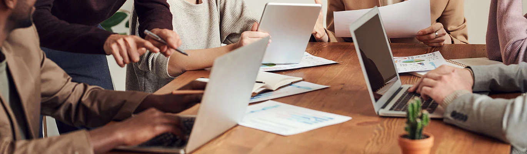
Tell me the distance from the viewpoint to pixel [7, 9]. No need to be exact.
approx. 5 feet
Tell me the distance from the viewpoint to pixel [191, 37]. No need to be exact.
approx. 9 feet
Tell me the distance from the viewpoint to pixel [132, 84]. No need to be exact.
approx. 9 feet
